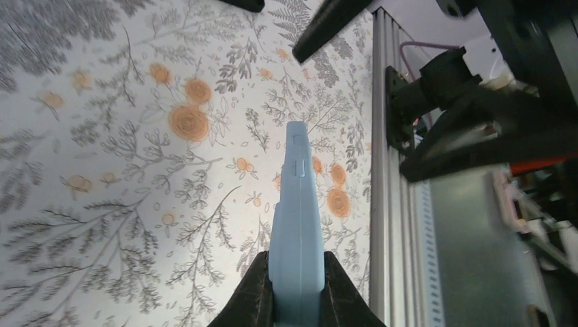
Pixel (x=534, y=45) or pixel (x=443, y=222): which one is farther away from the camera? Tell me briefly.
Pixel (x=443, y=222), by depth.
Are the camera and pixel (x=68, y=167) less than 0.3 metres apart?
yes
Give me the range from the camera to pixel (x=71, y=224). Give it in m. Tell me briefly.
Close to 0.20 metres.
depth from camera for pixel (x=340, y=299)
Give it in m. Answer in a sentence.
It's about 0.06 metres away.
Which sits further from the lens, pixel (x=470, y=84) or pixel (x=257, y=276)? Answer in a sentence.
Pixel (x=470, y=84) is the farther one.
What is the true 3D distance from pixel (x=68, y=167) to pixel (x=340, y=299)? Give it in m. Tell me briefly.
Straight line: 0.23 metres.
